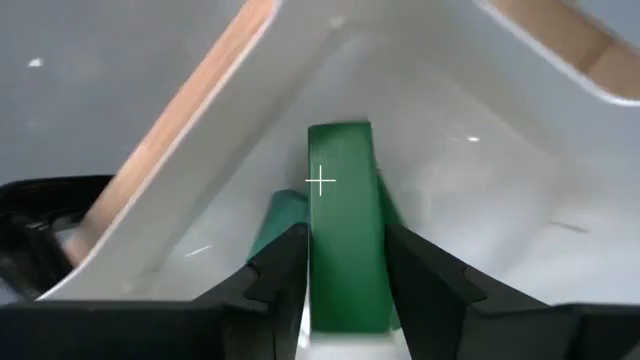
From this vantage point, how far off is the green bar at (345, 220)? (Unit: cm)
about 10.2 cm
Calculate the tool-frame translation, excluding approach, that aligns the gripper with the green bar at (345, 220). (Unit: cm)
0.3 cm left, 0.9 cm up
